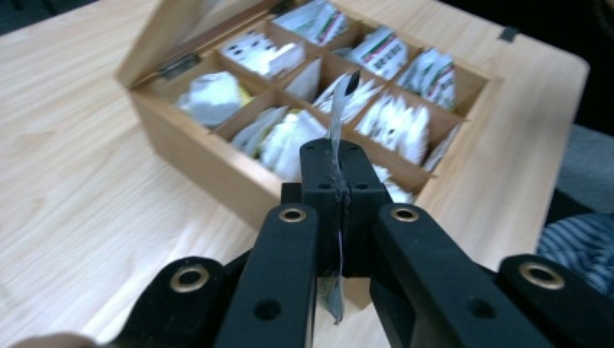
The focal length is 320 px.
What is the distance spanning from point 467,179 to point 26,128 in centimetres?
42.6

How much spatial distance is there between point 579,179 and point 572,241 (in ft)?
3.710

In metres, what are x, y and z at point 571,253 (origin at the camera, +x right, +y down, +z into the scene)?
(0.260, 0.077, 0.307)

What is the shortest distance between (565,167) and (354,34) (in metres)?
1.281

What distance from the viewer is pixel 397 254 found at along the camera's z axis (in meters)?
0.067

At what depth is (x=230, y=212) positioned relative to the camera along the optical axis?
0.261 meters

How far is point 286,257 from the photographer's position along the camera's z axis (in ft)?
0.211

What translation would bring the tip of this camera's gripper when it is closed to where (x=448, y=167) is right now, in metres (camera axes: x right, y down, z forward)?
(0.089, -0.007, 0.107)

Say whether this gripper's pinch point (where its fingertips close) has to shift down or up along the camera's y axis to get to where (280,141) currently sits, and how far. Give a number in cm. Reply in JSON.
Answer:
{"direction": "up", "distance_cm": 2.5}

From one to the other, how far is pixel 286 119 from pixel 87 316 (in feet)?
0.629

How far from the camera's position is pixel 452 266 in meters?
0.061

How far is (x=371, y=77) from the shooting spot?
27.1cm

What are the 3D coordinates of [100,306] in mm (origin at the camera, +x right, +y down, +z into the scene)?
(-141, 90, 213)

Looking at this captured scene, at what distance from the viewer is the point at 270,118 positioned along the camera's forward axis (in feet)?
0.773

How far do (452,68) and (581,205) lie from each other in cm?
28.8

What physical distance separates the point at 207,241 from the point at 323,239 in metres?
0.178

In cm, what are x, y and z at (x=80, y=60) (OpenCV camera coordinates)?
(-26.1, -13.1, 35.8)

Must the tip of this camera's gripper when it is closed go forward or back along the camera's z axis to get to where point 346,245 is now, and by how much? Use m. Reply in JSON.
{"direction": "back", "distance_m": 0.021}

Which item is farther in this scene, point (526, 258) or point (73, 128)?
point (73, 128)

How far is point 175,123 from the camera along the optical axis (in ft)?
0.721

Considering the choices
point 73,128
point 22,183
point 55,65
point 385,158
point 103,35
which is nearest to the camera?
point 385,158

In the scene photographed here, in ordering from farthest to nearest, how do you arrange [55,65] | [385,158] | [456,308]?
[55,65], [385,158], [456,308]

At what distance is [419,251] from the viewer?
6.5 cm

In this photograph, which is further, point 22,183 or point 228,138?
point 22,183

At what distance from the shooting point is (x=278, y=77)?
280 millimetres

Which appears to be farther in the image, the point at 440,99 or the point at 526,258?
the point at 440,99

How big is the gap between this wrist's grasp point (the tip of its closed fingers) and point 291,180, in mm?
103
